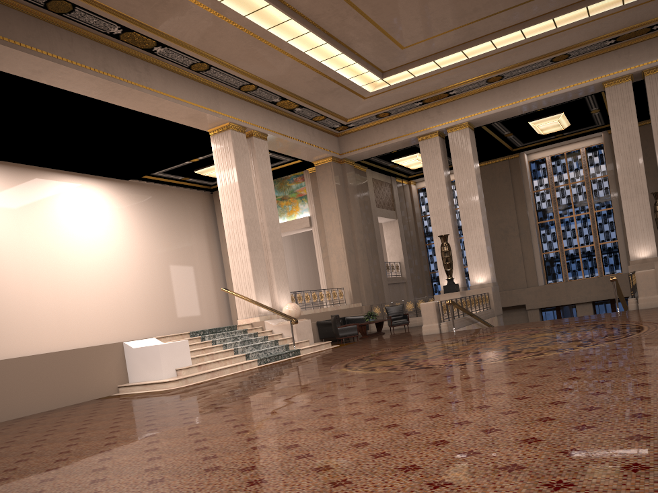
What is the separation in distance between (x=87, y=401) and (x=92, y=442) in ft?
17.0

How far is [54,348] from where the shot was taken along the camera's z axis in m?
16.6

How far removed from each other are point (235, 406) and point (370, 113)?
1516cm

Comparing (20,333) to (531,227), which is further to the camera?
(531,227)

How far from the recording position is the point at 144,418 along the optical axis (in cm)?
701

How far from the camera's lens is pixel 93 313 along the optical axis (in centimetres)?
1802

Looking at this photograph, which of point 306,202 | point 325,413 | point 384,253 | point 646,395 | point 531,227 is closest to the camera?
point 646,395

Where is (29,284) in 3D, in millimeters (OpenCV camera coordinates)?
(-8293, 1065, 16398)

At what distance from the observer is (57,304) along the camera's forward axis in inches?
670

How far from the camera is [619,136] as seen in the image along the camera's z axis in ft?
58.0

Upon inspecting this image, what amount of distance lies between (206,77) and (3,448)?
37.0 feet

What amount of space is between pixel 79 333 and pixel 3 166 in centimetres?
504

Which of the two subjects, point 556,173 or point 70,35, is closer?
point 70,35

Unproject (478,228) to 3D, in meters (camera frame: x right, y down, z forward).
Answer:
(4.89, -0.58, 19.55)

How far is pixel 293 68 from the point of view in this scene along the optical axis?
16.0 metres

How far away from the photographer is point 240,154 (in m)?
16.6

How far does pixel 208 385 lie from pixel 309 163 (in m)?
13.1

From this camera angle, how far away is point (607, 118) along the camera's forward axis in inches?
893

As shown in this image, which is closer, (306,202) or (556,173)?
(306,202)

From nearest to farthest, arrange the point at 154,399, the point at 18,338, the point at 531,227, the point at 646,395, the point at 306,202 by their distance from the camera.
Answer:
1. the point at 646,395
2. the point at 154,399
3. the point at 18,338
4. the point at 306,202
5. the point at 531,227

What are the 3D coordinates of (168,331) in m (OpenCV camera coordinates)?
(-5.62, 2.96, 20.57)

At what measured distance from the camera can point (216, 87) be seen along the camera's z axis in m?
16.0

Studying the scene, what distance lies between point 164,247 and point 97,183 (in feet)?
10.6
